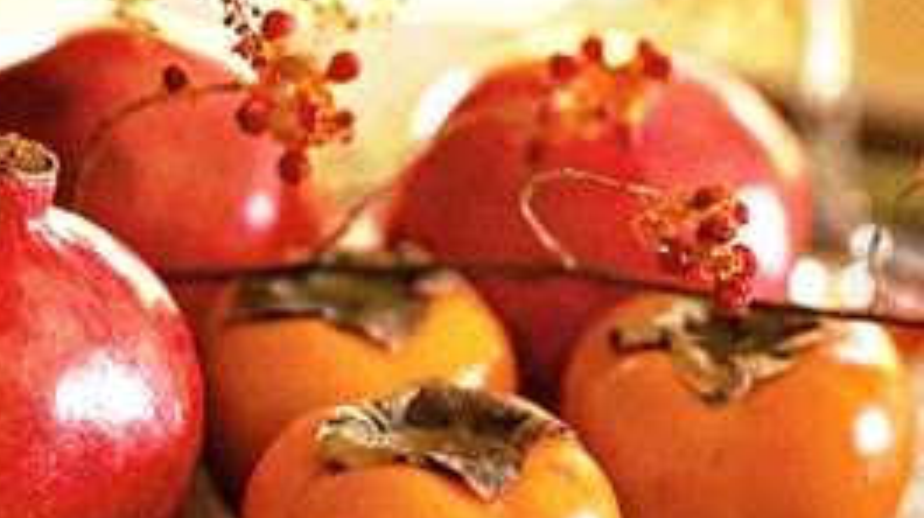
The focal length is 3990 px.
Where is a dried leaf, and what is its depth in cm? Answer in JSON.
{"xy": [439, 432], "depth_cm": 73.3}
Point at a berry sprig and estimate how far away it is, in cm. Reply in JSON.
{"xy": [666, 236], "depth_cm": 73.1}
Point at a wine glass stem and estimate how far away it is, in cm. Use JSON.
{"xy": [831, 71], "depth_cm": 108.4}
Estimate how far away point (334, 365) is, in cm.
78.7
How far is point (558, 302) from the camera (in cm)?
85.8
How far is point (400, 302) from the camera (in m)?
0.801
